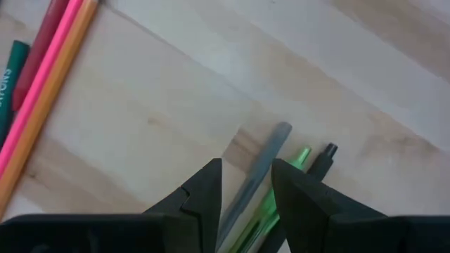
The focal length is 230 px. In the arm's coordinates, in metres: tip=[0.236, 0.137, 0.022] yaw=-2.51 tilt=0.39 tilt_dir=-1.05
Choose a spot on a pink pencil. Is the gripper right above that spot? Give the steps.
Pink pencil: pixel (31, 97)
Spot straight below the gripper: (239, 158)
Error right in the image ≈ -0.130 m
Error up in the image ≈ 0.038 m
Image right, in the arm's axes = (cos(yaw), sin(yaw)) = (cos(-2.51), sin(-2.51)) = (-0.807, -0.590)
Image up, in the arm's axes = (-sin(yaw), cos(yaw)) = (0.590, -0.807)
Move = error right × image right + error up × image up = -0.130 × (-0.807, -0.590) + 0.038 × (0.590, -0.807) = (0.127, 0.046) m
Target = tip + move = (0.236, 0.137) + (0.127, 0.046) = (0.363, 0.183) m
Length of the move = √(0.127² + 0.046²) = 0.135 m
Lined up (within 0.02 m)? 0.135 ≥ 0.02, so no
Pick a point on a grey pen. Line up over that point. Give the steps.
Grey pen: pixel (260, 168)
Spot straight below the gripper: (239, 158)
Error right in the image ≈ 0.014 m
Error up in the image ≈ -0.006 m
Image right, in the arm's axes = (cos(yaw), sin(yaw)) = (cos(-2.51), sin(-2.51)) = (-0.807, -0.590)
Image up, in the arm's axes = (-sin(yaw), cos(yaw)) = (0.590, -0.807)
Move = error right × image right + error up × image up = 0.014 × (-0.807, -0.590) + (-0.006) × (0.590, -0.807) = (-0.015, -0.003) m
Target = tip + move = (0.236, 0.137) + (-0.015, -0.003) = (0.221, 0.134) m
Length of the move = √((-0.015)² + (-0.003)²) = 0.015 m
Lined up before the move (within 0.02 m)? 0.015 < 0.02, so yes
